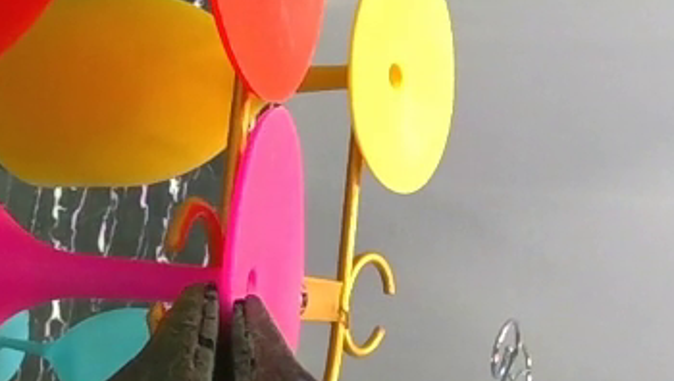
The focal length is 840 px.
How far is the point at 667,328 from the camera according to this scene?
2.930ft

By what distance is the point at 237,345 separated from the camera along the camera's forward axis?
0.363 ft

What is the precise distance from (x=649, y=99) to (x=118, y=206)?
579 mm

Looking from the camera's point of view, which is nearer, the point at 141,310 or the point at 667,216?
the point at 141,310

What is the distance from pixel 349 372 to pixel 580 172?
350 millimetres

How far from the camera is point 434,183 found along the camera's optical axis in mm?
1004

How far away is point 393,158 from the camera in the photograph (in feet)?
0.867

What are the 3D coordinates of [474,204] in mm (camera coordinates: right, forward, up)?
(155, 985, -17)

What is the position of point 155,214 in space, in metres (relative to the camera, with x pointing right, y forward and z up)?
(-0.175, 0.782, -0.023)

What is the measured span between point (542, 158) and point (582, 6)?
0.595 feet

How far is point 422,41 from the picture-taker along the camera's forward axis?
28.2cm

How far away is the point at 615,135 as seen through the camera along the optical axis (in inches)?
37.18

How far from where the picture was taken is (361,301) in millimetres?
1014

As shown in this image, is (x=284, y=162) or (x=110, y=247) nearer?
(x=284, y=162)

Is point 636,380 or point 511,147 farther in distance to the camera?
point 511,147

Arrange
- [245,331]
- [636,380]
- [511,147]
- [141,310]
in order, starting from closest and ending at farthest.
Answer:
1. [245,331]
2. [141,310]
3. [636,380]
4. [511,147]

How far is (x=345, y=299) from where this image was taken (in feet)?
0.837

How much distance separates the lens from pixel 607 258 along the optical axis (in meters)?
0.924

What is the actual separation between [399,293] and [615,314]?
0.235 metres

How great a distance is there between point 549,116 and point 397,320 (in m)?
0.290

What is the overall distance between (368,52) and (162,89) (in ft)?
0.265

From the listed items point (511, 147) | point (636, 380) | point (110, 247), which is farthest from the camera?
point (511, 147)

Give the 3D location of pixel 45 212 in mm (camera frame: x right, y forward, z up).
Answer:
(-226, 623, -17)
